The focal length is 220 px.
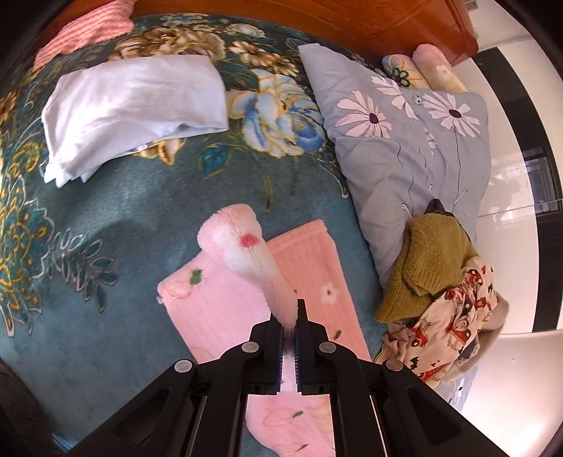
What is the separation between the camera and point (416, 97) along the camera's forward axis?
46.8 cm

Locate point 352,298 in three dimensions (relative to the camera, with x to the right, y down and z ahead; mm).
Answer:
(113, 86, 344)

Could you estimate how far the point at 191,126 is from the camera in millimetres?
210

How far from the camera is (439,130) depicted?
0.48 metres

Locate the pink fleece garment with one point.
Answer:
[218, 309]

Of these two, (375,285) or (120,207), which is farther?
(375,285)

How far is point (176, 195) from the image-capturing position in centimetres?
21.9

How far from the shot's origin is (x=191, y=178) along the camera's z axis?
0.23 metres

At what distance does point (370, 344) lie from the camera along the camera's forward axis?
14.12 inches

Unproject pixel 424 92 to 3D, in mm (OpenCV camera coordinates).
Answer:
(457, -508, 458)

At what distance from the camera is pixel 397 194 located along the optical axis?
0.36 metres

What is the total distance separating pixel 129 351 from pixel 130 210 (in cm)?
15.1

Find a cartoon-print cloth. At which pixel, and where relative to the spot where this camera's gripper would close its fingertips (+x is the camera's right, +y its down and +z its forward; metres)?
(454,327), offset (0.320, 0.115, 0.165)

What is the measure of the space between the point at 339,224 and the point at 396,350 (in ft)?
0.90

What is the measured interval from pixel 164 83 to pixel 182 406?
1.052ft

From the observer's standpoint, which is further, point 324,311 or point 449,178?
point 449,178

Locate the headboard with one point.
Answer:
[316,21]

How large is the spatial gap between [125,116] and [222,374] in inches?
10.19

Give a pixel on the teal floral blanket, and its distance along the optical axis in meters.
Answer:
(105,218), 0.171 meters

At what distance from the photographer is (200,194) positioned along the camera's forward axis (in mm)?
235

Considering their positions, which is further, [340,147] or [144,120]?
[340,147]
